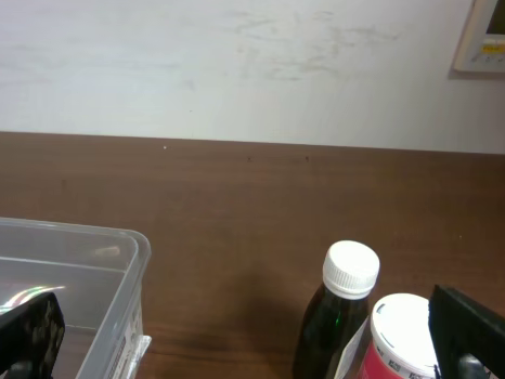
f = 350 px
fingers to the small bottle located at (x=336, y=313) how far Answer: My estimate: 13.4 centimeters.
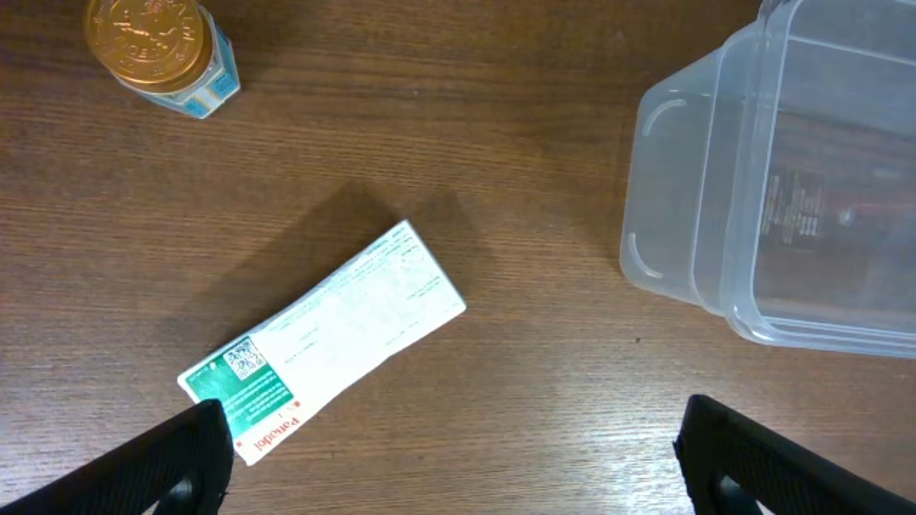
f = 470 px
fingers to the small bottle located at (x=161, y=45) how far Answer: My estimate: 16.7 centimeters.
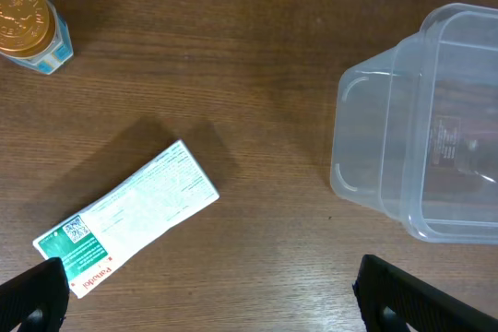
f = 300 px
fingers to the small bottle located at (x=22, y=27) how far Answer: My estimate: 16.7 centimeters.
